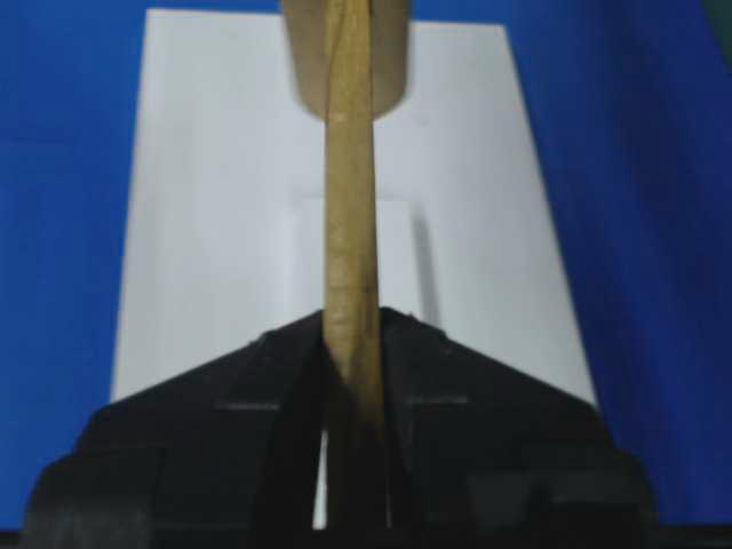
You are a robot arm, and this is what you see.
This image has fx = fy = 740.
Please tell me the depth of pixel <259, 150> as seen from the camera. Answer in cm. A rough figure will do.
41 cm.
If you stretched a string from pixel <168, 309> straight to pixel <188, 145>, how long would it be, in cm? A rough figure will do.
10 cm.
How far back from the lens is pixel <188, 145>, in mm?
406 mm.
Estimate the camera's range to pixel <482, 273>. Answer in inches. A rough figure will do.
15 in.
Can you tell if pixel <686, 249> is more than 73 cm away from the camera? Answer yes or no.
No.
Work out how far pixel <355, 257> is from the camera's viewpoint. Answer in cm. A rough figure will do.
14 cm.
